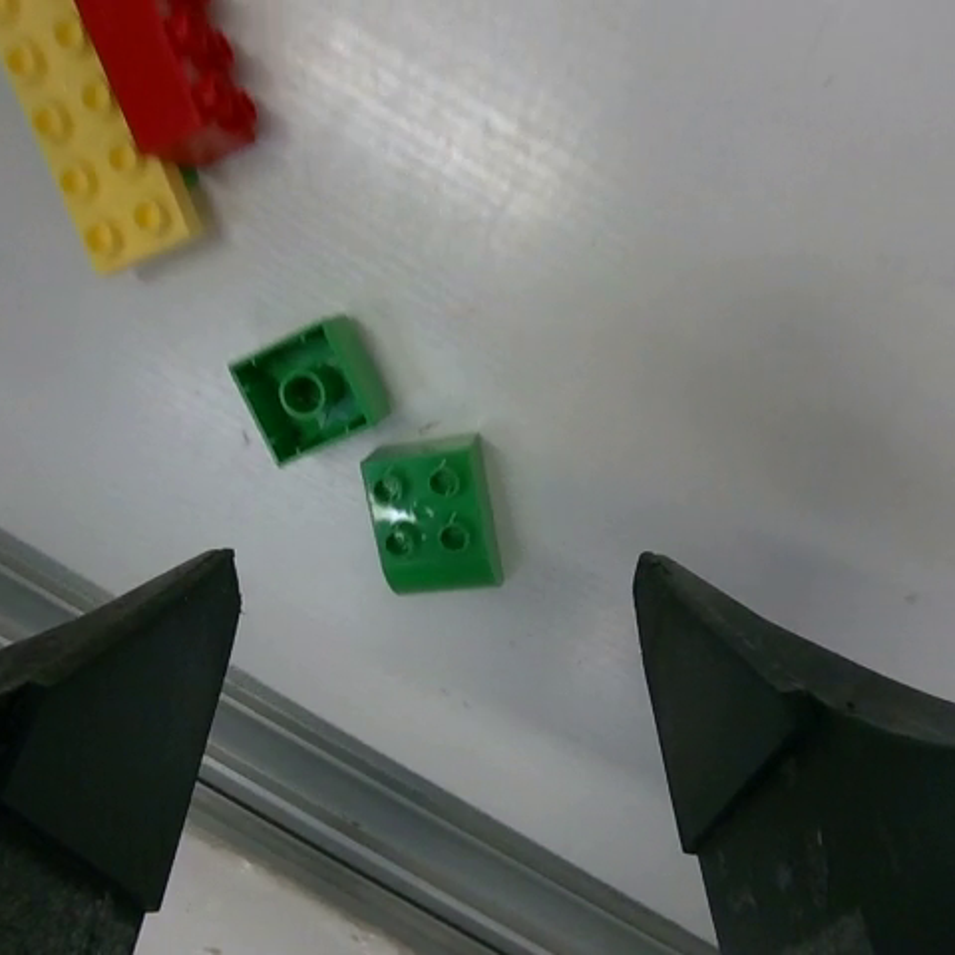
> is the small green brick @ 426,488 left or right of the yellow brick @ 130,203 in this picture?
right
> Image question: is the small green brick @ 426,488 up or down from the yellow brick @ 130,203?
down
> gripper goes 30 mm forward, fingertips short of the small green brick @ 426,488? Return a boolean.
True
